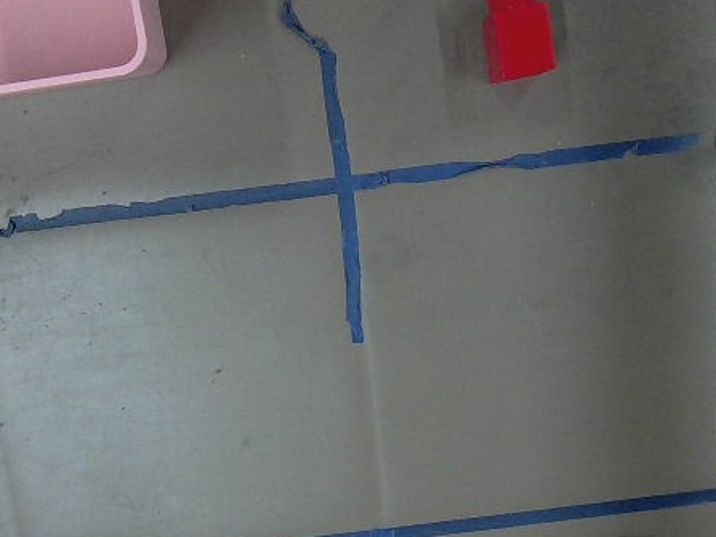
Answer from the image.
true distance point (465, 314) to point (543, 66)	16 cm
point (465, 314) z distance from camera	48 cm
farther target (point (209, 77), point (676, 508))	Point (676, 508)
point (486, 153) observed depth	46 cm
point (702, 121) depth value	47 cm
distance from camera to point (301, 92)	45 cm
